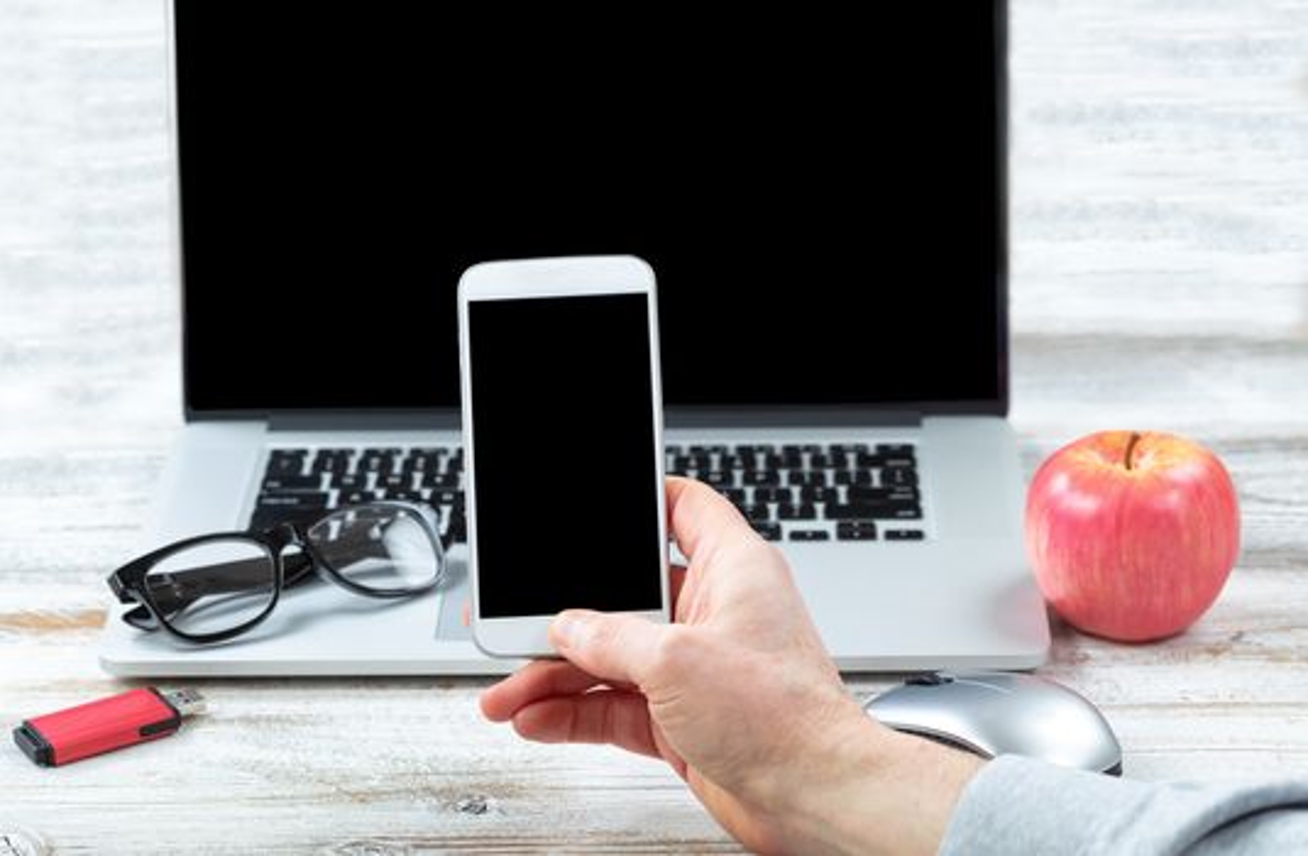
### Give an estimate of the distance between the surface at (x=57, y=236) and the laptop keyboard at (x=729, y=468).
Around 0.40 meters

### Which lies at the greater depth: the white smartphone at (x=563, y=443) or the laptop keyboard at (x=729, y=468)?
The laptop keyboard

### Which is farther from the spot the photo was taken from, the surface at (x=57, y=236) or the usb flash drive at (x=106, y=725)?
The surface at (x=57, y=236)

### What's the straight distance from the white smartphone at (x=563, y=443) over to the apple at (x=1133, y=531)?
Around 0.23 meters

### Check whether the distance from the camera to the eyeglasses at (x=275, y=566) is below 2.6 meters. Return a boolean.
True

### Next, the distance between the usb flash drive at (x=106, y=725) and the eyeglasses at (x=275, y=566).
Around 0.11 meters

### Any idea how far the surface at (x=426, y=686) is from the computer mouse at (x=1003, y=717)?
Around 0.23 meters

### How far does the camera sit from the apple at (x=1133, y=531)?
Around 1.20 meters

